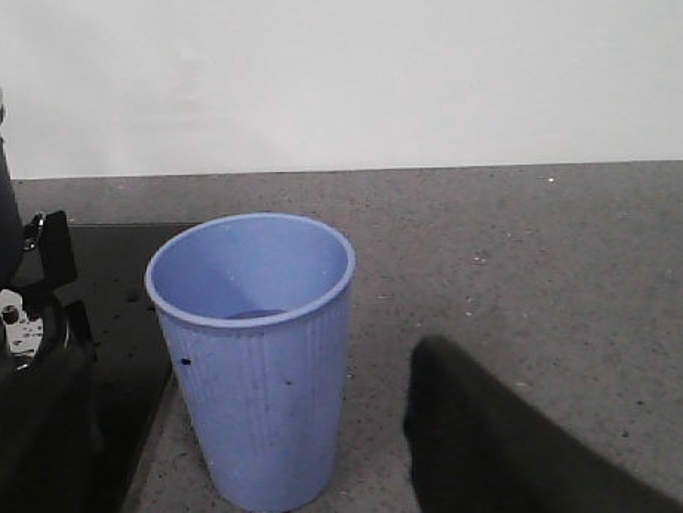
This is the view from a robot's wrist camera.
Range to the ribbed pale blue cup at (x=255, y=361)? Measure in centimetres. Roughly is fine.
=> 26 cm
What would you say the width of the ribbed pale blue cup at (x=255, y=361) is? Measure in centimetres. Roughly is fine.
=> 7 cm
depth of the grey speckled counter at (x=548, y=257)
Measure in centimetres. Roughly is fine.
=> 47 cm
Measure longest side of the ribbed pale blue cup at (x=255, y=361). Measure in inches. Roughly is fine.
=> 5 in
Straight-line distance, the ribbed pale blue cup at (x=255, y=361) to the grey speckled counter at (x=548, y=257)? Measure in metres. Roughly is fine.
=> 0.28 m
